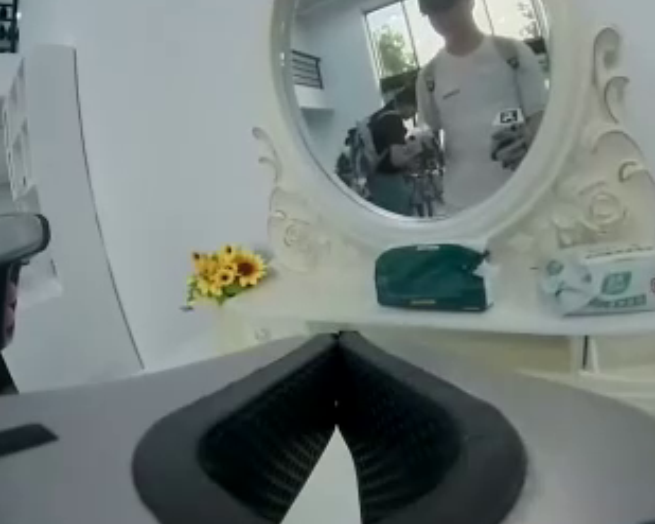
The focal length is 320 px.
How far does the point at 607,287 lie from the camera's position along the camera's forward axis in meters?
0.280

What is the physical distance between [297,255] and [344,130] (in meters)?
0.258

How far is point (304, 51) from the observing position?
1.654 ft

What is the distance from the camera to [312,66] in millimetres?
509

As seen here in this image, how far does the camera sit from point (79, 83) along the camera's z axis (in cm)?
113.5

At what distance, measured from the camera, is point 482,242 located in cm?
39.3

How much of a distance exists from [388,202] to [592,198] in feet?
1.021

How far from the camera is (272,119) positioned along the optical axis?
0.548 meters

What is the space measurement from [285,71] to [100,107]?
1.022m

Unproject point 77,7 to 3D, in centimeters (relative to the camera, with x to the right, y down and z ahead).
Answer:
(-125.5, -113.5, 100.2)

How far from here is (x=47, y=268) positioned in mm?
1208

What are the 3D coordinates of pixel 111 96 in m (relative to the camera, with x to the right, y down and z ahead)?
(-0.826, -0.572, 0.962)

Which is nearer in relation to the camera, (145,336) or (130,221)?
(130,221)

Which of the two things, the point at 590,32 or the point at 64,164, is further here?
the point at 64,164

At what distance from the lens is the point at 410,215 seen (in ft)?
1.725

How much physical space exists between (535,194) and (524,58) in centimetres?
19.2

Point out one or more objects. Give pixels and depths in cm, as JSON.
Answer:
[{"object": "pouch", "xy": [431, 274], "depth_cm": 41.9}]

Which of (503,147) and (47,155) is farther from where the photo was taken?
(47,155)
